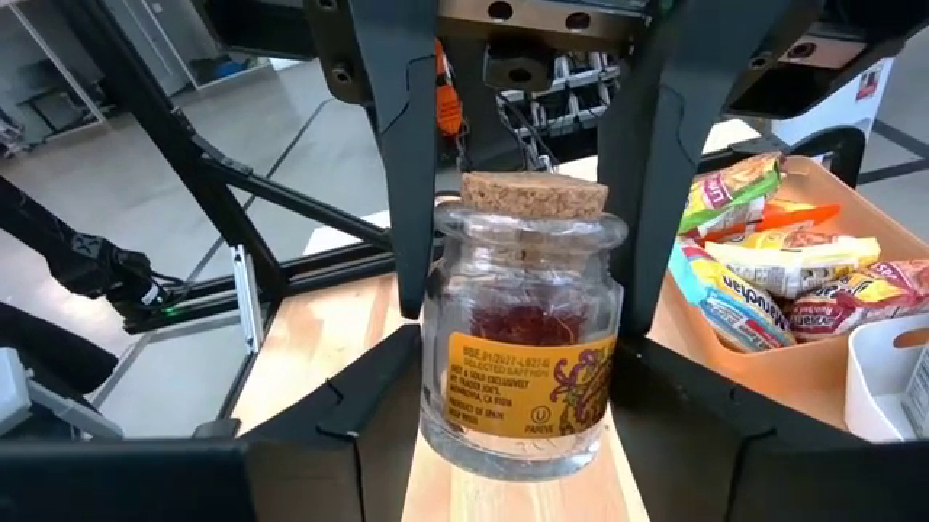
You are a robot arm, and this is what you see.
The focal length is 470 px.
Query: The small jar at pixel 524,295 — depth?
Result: The small jar at pixel 524,295 has a depth from the camera of 8.8 centimetres.
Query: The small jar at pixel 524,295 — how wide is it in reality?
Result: A gripper closing on the small jar at pixel 524,295 needs an opening of about 3.8 centimetres.
